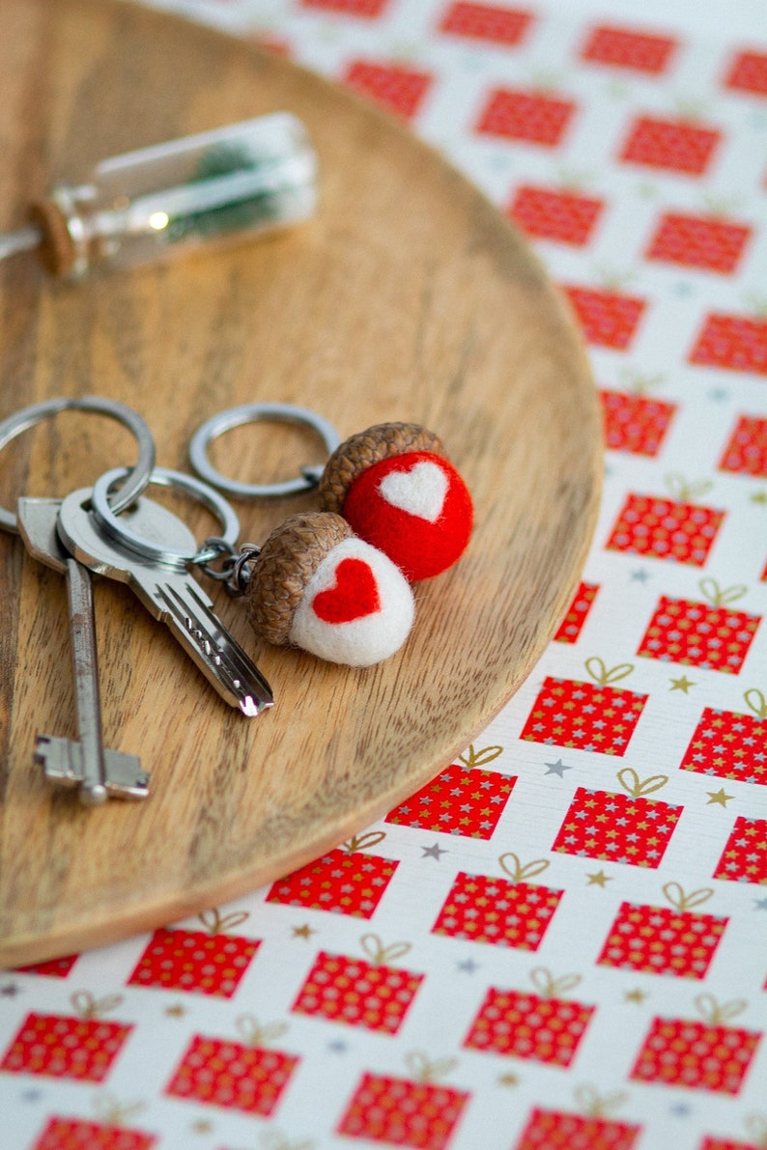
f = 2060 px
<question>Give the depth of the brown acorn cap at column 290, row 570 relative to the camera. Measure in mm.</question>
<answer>383 millimetres</answer>
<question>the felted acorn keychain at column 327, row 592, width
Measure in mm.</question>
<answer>23 millimetres</answer>
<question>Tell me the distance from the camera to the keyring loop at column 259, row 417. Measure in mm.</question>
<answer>447 millimetres</answer>
